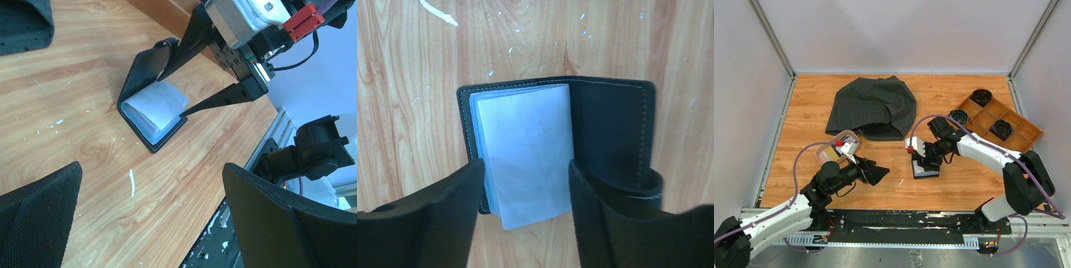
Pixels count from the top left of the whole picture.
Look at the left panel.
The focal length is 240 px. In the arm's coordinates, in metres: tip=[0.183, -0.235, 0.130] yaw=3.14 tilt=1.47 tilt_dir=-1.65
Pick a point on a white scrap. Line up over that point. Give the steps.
White scrap: pixel (133, 183)
Where the gripper would land: (78, 210)
Gap right in the image ≈ 0.059 m
Gap up in the image ≈ 0.043 m
Image right, in the arm's axes = (cos(yaw), sin(yaw)) = (cos(3.14), sin(3.14)) = (-1.000, 0.002)
Image up, in the arm's axes = (-sin(yaw), cos(yaw)) = (-0.002, -1.000)
Move = gap right × image right + gap up × image up = 0.059 × (-1.000, 0.002) + 0.043 × (-0.002, -1.000) = (-0.059, -0.043) m
Goal = tip + move = (0.183, -0.235) + (-0.059, -0.043) = (0.124, -0.278) m
Distance to move = √((-0.059)² + (-0.043)²) = 0.073 m
Lined up to begin with (within 0.02 m)? 0.073 ≥ 0.02, so no
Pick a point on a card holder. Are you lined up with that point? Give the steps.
Card holder: pixel (147, 67)
Where the gripper would land: (78, 210)
Gap right in the image ≈ 0.031 m
Gap up in the image ≈ 0.165 m
Image right, in the arm's axes = (cos(yaw), sin(yaw)) = (cos(3.14), sin(3.14)) = (-1.000, 0.002)
Image up, in the arm's axes = (-sin(yaw), cos(yaw)) = (-0.002, -1.000)
Move = gap right × image right + gap up × image up = 0.031 × (-1.000, 0.002) + 0.165 × (-0.002, -1.000) = (-0.031, -0.165) m
Goal = tip + move = (0.183, -0.235) + (-0.031, -0.165) = (0.152, -0.400) m
Distance to move = √((-0.031)² + (-0.165)²) = 0.168 m
Lined up (within 0.02 m)? 0.168 ≥ 0.02, so no
